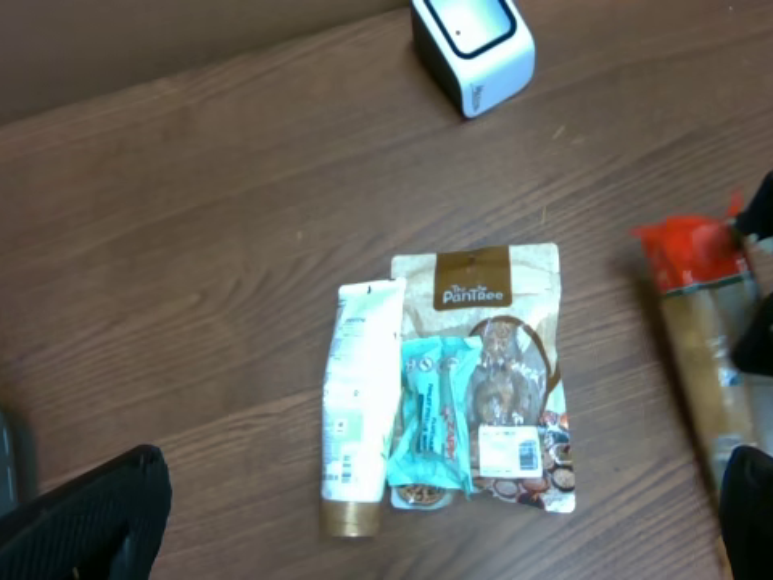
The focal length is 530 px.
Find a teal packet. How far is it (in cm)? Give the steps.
Pixel: (429, 461)
Edges: (429, 484), (439, 337)
Size in pixels = sqrt((439 - 429)^2 + (484 - 337)^2) = 147 px
Real size ≈ 12.1 cm
Depth = focal length * real size / size in pixels = 530 * 12.1 / 147 = 43.6 cm
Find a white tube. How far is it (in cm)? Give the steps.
Pixel: (361, 377)
Edges: (355, 535), (366, 282)
Size in pixels = sqrt((366 - 355)^2 + (535 - 282)^2) = 253 px
Real size ≈ 21.4 cm
Depth = focal length * real size / size in pixels = 530 * 21.4 / 253 = 44.8 cm
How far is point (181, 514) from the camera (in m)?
0.449
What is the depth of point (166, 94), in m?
0.569
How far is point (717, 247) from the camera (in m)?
0.429
